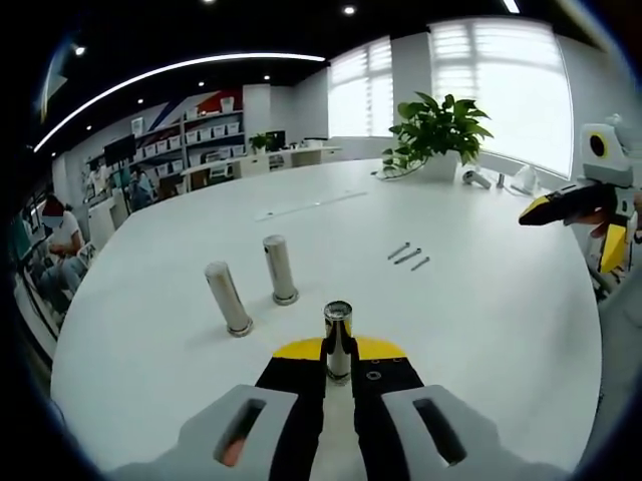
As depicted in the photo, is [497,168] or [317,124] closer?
[497,168]

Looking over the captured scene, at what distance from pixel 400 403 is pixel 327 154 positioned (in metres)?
3.403

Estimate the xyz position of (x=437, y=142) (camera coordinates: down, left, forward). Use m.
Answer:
(-0.360, -0.366, 0.629)

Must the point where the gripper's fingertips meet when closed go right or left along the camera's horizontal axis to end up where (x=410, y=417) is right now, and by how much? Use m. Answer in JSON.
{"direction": "right", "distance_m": 0.018}

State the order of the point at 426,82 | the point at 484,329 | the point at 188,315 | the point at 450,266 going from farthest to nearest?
the point at 426,82 > the point at 450,266 > the point at 188,315 > the point at 484,329

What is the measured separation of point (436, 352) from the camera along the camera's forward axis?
0.453 feet

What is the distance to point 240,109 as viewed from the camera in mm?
4028

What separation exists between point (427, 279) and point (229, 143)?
5.260 metres

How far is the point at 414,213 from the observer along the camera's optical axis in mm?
402

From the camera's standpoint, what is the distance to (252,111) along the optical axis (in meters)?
4.186

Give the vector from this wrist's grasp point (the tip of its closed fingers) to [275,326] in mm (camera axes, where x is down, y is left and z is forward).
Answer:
(13, 56, 56)

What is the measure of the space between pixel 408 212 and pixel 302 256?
246mm

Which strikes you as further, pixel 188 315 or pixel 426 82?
pixel 426 82

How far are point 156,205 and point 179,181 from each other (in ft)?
14.485

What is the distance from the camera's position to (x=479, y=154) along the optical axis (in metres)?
1.776

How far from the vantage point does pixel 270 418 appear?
0.043 metres

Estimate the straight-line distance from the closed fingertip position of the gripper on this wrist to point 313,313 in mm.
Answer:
74

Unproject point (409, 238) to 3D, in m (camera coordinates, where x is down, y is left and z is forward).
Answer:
(-0.008, -0.113, 0.306)

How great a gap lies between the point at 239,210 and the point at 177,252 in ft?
0.633

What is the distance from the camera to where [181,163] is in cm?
363.2

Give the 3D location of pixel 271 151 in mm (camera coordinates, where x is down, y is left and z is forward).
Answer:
(-1529, 1052, 3178)

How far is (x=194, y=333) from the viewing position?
0.154 meters

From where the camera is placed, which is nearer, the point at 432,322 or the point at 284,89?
the point at 432,322

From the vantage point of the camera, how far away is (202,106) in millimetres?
3522

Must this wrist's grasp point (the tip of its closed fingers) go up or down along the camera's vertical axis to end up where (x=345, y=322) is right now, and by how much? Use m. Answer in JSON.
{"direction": "up", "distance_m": 0.019}

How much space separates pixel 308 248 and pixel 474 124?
0.730 metres

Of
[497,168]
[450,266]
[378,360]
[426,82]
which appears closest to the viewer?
[378,360]
